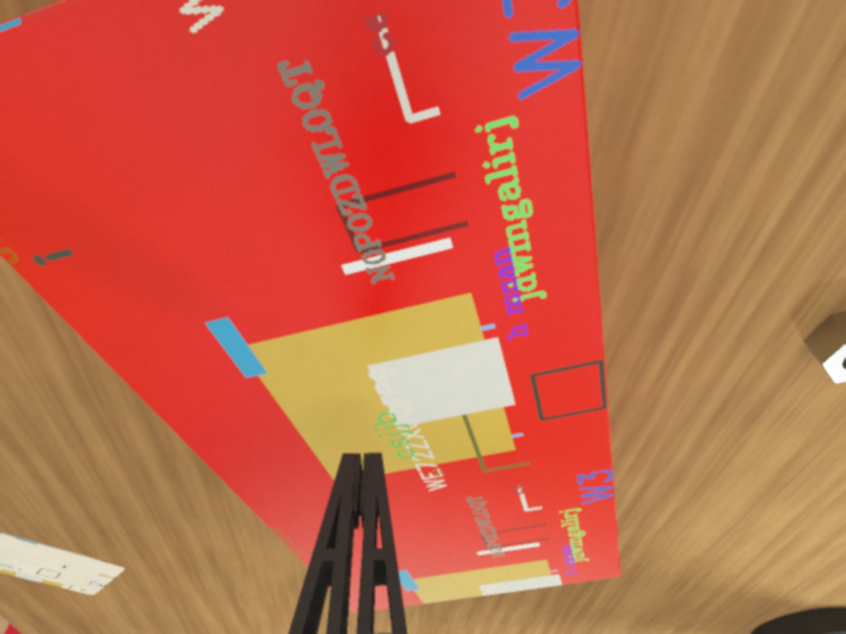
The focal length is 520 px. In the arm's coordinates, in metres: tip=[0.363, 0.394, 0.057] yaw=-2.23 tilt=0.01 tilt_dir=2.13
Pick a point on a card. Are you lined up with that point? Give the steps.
Card: pixel (54, 565)
Going straight down, the gripper lands at: (368, 392)
Gap right in the image: about -0.206 m
Gap up in the image: about -0.224 m
Image right, in the arm's axes = (cos(yaw), sin(yaw)) = (cos(-2.23), sin(-2.23)) = (-0.612, -0.790)
Image up, in the arm's axes = (-sin(yaw), cos(yaw)) = (0.790, -0.612)
Move = gap right * image right + gap up * image up = -0.206 * (-0.612, -0.790) + (-0.224) * (0.790, -0.612) = (-0.051, 0.300) m
Target = tip + move = (0.363, 0.394) + (-0.051, 0.300) = (0.312, 0.694) m
Distance to move = sqrt((-0.051)^2 + 0.300^2) = 0.304 m
Lined up (within 0.02 m)? 0.304 >= 0.02, so no
